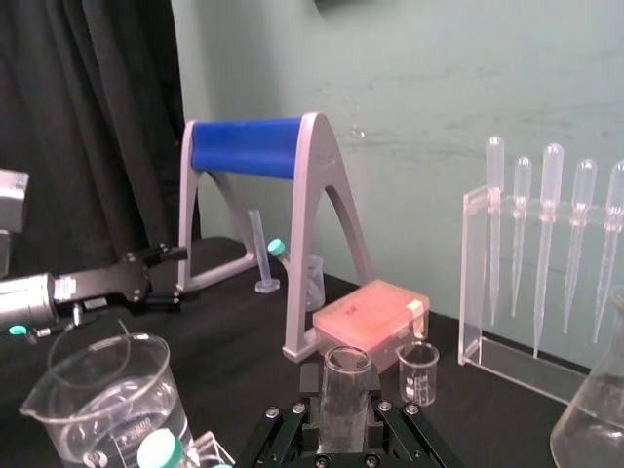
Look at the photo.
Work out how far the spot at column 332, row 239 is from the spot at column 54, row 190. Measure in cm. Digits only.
81.3
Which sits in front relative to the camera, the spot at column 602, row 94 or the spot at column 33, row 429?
spot at column 33, row 429
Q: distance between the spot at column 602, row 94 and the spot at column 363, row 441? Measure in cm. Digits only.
59.0
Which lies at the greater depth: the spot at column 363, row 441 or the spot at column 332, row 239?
spot at column 332, row 239
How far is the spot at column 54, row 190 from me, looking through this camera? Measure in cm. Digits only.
109.4
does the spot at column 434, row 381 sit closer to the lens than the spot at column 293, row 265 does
Yes
